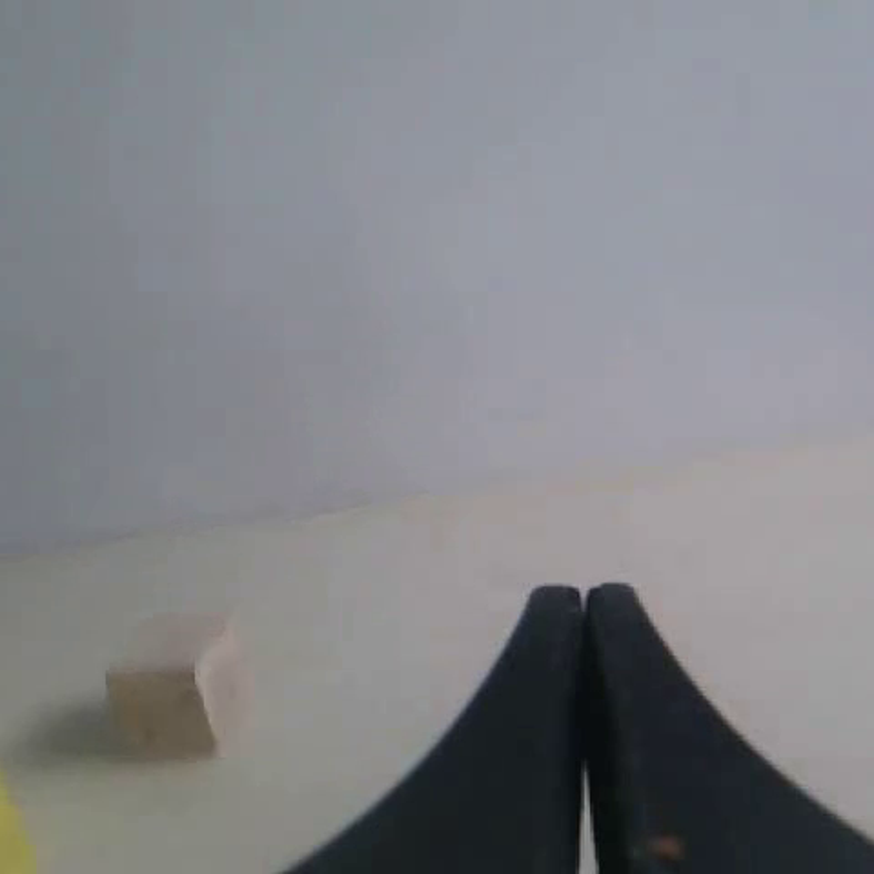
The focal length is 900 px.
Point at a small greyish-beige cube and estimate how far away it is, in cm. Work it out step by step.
Pixel: (177, 687)
Opposite edges: (177, 614), (177, 756)
Apparent size = 756 − 614 = 142 px
True size ≈ 7.1 cm
Depth = focal length × true size / apparent size = 900 × 7.1 / 142 = 45.0 cm
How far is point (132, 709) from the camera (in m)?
0.465
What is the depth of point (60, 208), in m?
0.624
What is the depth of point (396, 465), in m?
0.716
